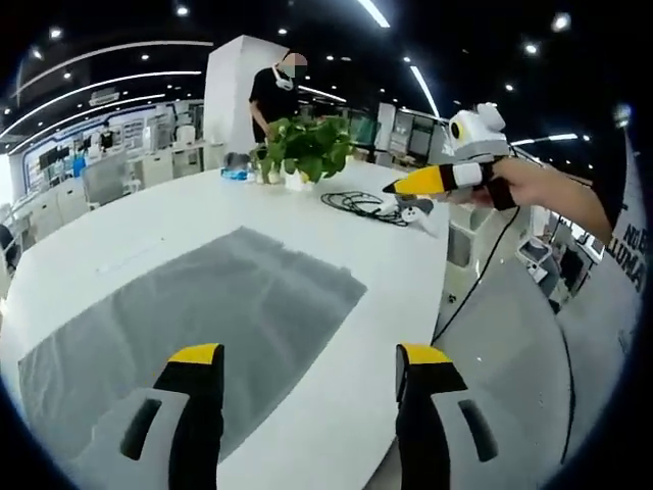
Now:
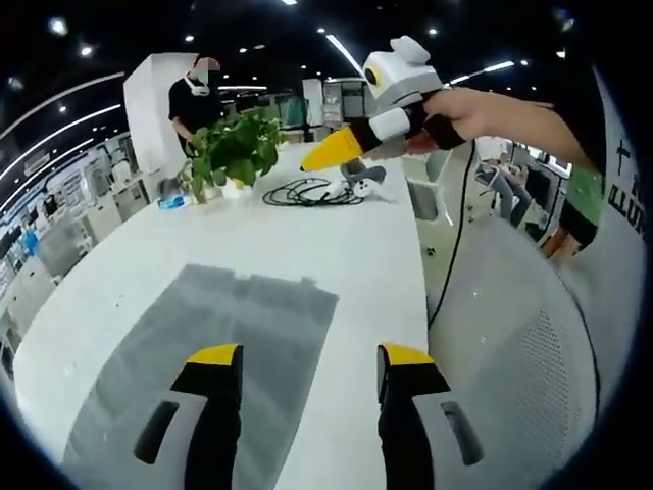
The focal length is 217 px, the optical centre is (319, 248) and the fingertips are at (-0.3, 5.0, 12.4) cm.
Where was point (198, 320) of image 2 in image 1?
[241, 269]
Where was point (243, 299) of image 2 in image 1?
[287, 266]
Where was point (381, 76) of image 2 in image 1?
[464, 132]
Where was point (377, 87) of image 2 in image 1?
[458, 140]
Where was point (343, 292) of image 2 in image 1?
[372, 288]
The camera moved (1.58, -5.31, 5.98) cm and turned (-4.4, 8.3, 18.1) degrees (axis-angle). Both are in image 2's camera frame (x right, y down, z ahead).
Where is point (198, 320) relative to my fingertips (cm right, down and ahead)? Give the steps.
Same point in image 1: (241, 269)
Lens distortion: too large to triangulate
Depth by eye ≈ 29.9 cm
Right of the camera ≈ -19.6 cm
Down from the camera ≈ 11.5 cm
From the fingertips = (right, down, depth) - fingertips = (-19.6, 11.5, 29.9) - (-0.3, 5.0, 12.4) = (-19.3, 6.5, 17.5) cm
Is that point where the fingertips would close? no
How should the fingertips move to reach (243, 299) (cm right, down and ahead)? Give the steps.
Same point in image 1: (287, 266)
Lens distortion: too large to triangulate
Depth by eye ≈ 33.5 cm
Right of the camera ≈ -12.5 cm
Down from the camera ≈ 8.3 cm
From the fingertips = (right, down, depth) - fingertips = (-12.5, 8.3, 33.5) - (-0.3, 5.0, 12.4) = (-12.2, 3.3, 21.1) cm
Is that point where the fingertips would close? no
